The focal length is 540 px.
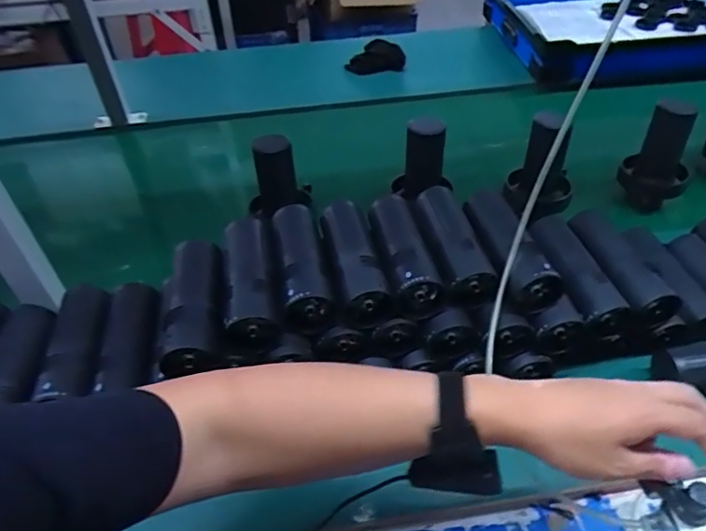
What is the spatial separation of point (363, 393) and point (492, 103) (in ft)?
3.26

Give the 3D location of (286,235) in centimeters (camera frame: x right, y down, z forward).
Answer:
(-7.7, -3.5, 62.3)

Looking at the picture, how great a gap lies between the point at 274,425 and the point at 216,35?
6.041 ft

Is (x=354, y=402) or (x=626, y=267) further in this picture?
(x=626, y=267)

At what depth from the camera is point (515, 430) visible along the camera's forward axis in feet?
1.27

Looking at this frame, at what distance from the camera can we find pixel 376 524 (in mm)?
539

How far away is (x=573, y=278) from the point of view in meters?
0.58

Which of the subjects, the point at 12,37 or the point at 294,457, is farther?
the point at 12,37

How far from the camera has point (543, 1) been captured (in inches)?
60.43

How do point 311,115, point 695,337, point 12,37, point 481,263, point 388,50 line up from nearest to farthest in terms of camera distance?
point 481,263 → point 695,337 → point 311,115 → point 388,50 → point 12,37

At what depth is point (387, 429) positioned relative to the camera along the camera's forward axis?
39.6 centimetres

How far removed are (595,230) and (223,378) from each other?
0.50 meters

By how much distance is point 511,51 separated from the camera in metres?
1.27

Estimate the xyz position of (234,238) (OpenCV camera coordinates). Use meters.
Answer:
(-0.135, -0.030, 0.620)

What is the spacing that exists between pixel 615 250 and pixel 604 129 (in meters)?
0.63

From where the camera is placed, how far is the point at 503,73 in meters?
1.22

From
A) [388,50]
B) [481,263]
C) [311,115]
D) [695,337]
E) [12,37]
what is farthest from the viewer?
[12,37]

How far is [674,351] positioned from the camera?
1.985 feet

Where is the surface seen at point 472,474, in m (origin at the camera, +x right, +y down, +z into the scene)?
(0.092, 0.161, 0.419)

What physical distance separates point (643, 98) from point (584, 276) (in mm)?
731

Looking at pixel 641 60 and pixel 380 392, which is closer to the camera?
pixel 380 392

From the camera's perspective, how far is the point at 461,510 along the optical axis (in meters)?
0.54

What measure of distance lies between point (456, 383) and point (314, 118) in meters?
0.84
